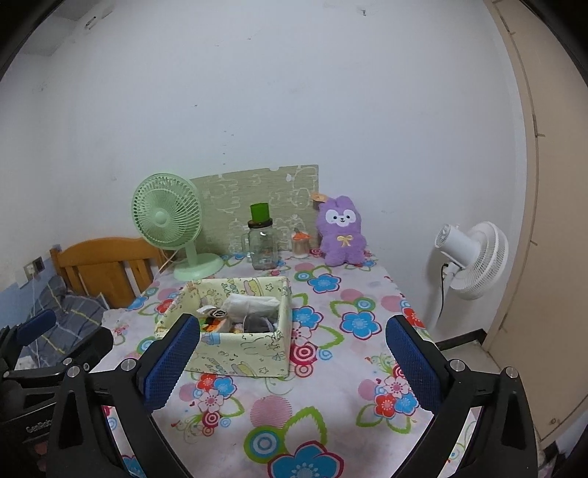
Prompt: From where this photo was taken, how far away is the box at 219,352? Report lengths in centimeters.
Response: 28.4 cm.

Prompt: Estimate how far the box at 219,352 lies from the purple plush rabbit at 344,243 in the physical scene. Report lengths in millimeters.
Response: 451 mm.

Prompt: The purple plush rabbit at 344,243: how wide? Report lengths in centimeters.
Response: 11.8 cm.

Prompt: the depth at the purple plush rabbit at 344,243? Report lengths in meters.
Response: 0.624 m.

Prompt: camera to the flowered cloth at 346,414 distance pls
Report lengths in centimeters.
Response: 23.7 cm.

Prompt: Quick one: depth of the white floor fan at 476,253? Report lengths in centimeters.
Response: 56.9 cm.

